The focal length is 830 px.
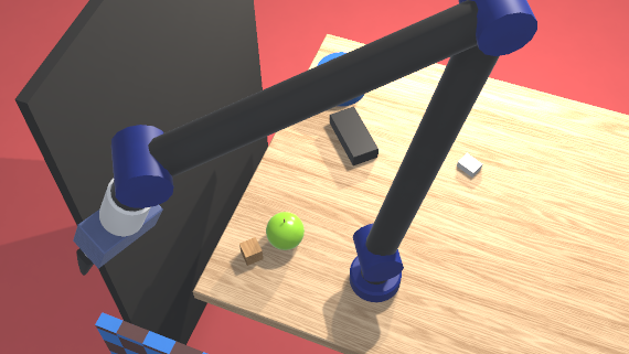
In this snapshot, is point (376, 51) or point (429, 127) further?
point (429, 127)

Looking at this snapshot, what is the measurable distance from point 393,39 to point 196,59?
74.6 cm

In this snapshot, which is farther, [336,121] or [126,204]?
[336,121]

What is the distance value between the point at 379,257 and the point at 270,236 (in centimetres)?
22.1

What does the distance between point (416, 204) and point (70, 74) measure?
1.767 feet

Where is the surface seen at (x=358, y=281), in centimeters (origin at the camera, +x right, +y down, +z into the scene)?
(7.4, 17.9, 141.7)

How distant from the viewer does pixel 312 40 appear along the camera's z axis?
268.0 centimetres

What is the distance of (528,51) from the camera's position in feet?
8.658

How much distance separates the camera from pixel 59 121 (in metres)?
1.190

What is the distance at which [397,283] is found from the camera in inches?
55.80

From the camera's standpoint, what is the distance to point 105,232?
1073 mm

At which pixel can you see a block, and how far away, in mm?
[251,251], 1456 mm

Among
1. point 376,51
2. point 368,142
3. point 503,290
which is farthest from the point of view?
point 368,142

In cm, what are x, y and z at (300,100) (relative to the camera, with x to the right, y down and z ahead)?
(-1.6, -8.7, 93.8)

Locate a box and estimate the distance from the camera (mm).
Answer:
(353, 136), 1597 mm

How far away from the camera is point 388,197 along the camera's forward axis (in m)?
1.237

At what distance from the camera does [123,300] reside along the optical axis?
63.75 inches

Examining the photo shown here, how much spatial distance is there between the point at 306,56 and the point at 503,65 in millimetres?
619

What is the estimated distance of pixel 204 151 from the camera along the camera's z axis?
3.117 feet
